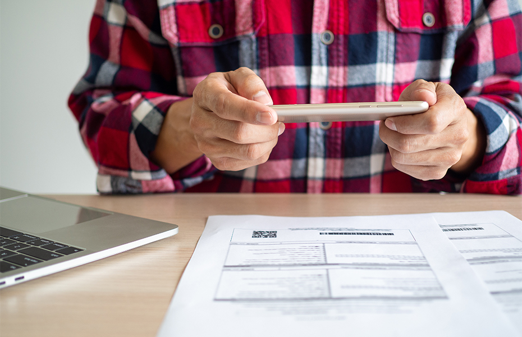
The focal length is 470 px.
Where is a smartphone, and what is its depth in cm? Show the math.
Position in the image: (346, 111)
Edge pixels: (270, 106), (428, 106)
Size in pixels = 428 - 270 = 158 px
True size: about 14.1 cm
Distance from the camera = focal length * true size / size in pixels = 470 * 14.1 / 158 = 41.9 cm
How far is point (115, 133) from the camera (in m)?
0.635
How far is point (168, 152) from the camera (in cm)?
64.2
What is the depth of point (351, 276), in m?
0.360
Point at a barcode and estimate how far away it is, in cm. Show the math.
Position in the image: (355, 233)
Edge pixels: (319, 233), (393, 233)
Size in pixels = 393 - 319 = 74 px
True size: about 7.0 cm
Distance from the camera = focal length * true size / size in pixels = 470 * 7.0 / 74 = 44.5 cm
